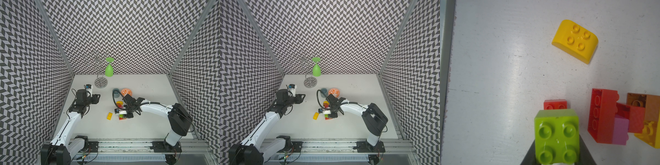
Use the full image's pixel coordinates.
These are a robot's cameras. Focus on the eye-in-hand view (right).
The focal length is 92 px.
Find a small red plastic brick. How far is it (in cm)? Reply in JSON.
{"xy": [555, 104], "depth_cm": 12.2}
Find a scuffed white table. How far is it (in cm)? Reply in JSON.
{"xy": [499, 85], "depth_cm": 13.8}
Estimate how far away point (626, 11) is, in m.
0.148
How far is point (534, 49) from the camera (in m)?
0.140
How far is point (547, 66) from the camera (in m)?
0.141
